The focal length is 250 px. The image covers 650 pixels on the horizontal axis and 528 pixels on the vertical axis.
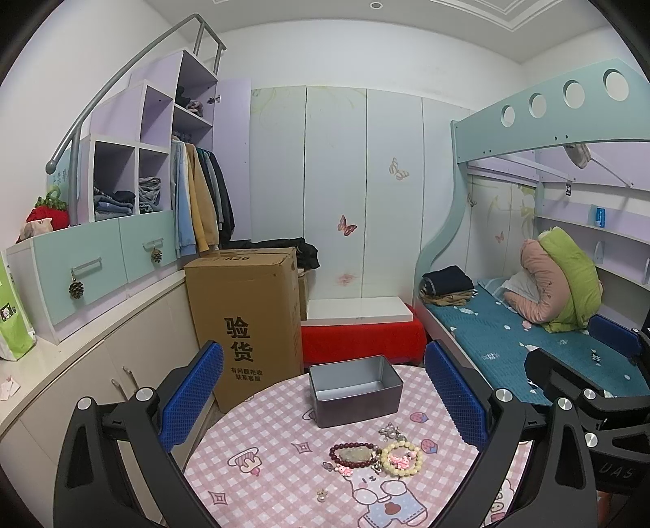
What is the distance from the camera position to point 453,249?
167.4cm

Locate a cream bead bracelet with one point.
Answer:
[402, 458]

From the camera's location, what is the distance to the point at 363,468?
0.907 ft

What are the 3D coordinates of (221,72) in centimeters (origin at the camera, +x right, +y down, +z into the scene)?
(-76.8, -146.8, 128.3)

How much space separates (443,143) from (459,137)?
0.139 m

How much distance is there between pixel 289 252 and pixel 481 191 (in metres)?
1.483

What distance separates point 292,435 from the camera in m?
0.344

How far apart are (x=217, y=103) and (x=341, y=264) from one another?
4.669 feet

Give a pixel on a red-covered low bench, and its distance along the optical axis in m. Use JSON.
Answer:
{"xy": [362, 337], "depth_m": 1.435}

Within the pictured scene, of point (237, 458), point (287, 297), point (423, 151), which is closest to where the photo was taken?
point (237, 458)

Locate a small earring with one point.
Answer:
(322,494)

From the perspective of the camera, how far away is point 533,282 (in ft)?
3.942

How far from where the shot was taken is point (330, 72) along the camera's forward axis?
1340 mm

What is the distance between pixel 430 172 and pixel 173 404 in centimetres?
181.7

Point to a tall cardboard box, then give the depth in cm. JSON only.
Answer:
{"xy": [248, 317], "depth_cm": 99.1}

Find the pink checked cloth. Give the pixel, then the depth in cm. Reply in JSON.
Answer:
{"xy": [264, 427], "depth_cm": 35.8}

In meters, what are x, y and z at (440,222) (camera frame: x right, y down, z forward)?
(0.811, -0.355, 1.630)

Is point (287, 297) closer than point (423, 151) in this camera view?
Yes

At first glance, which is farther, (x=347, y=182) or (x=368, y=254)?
(x=368, y=254)

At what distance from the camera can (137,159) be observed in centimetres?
71.0

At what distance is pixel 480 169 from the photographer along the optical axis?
4.851 feet

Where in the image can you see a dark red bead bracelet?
(354,454)

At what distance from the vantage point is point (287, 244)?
4.557ft
